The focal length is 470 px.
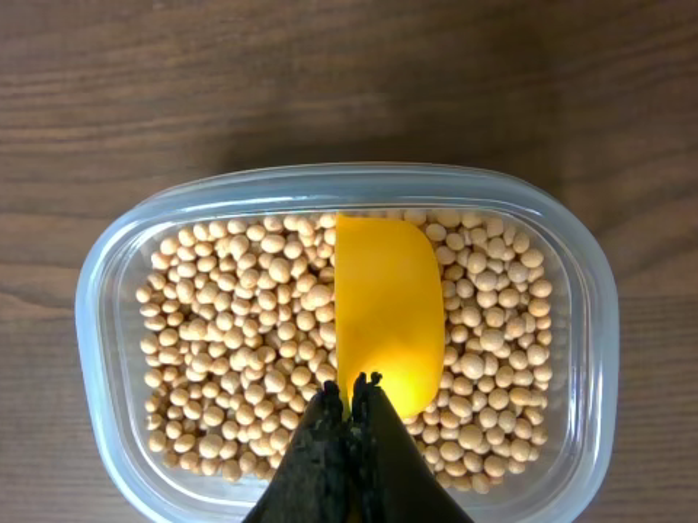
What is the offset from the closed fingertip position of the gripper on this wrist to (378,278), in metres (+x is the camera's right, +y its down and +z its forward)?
(0.011, -0.030, 0.037)

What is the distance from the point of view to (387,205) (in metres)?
0.136

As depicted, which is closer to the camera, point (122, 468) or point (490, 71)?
point (122, 468)

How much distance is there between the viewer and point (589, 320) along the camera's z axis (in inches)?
5.30

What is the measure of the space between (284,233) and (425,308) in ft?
0.171

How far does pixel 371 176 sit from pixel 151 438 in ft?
0.376

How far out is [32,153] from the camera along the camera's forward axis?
212 millimetres

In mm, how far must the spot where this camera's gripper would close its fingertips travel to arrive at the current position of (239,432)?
83

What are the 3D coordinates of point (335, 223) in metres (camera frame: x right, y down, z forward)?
(-0.004, -0.012, 0.145)

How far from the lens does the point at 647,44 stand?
0.595ft

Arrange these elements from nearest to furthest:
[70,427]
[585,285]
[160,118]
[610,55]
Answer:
[585,285] < [610,55] < [160,118] < [70,427]

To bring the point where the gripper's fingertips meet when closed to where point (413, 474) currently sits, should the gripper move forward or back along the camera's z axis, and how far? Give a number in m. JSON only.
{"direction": "back", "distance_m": 0.031}

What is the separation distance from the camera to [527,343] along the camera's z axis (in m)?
0.150

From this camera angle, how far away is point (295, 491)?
0.060 m

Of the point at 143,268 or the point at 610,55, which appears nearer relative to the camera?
the point at 143,268

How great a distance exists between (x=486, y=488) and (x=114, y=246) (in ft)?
0.460

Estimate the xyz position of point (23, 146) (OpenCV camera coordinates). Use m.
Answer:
(-0.150, -0.054, 0.212)

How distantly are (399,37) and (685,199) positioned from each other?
0.431 ft

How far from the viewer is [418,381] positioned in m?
0.130

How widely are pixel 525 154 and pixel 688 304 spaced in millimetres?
92

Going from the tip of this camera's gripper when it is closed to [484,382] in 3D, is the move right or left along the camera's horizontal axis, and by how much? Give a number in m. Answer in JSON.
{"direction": "right", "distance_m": 0.046}

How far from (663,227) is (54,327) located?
0.279 metres

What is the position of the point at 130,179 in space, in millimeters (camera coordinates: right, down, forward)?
(-99, -37, 210)

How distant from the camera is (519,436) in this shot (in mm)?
152

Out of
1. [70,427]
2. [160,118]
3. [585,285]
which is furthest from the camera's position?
[70,427]

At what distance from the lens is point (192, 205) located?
138mm

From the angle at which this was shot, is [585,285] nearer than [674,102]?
Yes
